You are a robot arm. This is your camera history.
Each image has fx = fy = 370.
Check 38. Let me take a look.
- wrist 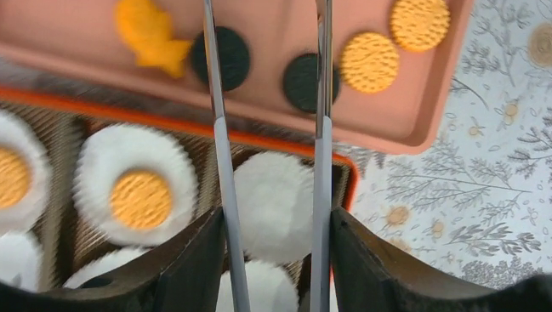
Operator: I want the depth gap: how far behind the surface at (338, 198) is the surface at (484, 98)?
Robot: ~5.1 cm
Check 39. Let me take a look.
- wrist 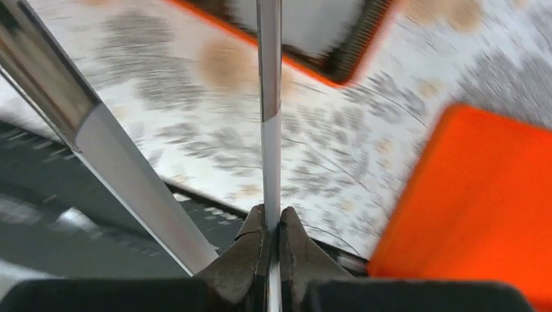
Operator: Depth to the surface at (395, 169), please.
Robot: ~35.2 cm
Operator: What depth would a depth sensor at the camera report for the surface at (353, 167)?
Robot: ~34.3 cm
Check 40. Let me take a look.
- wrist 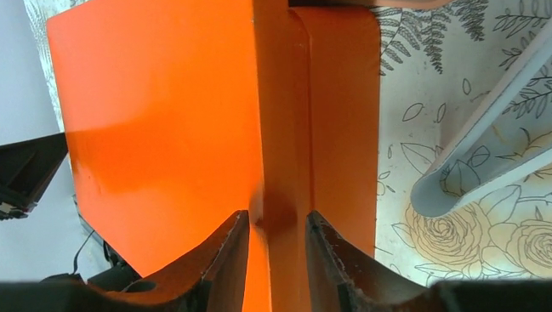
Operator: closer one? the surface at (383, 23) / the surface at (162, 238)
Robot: The surface at (383, 23)
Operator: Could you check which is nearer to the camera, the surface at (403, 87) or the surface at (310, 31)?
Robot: The surface at (310, 31)
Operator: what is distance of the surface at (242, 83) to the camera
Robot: ~13.2 cm
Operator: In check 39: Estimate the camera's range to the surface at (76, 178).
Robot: ~30.0 cm
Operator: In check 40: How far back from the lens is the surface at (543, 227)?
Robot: ~14.2 cm
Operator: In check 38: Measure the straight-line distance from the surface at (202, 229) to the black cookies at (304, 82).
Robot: ~19.1 cm
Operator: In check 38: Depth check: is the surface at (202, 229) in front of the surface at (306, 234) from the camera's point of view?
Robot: Yes
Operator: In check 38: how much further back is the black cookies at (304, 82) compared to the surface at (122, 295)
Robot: ~22.4 cm
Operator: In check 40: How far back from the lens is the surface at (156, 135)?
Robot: ~19.9 cm
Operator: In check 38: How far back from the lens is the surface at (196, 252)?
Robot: ~9.8 cm
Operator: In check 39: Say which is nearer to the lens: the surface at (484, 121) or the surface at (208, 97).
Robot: The surface at (208, 97)
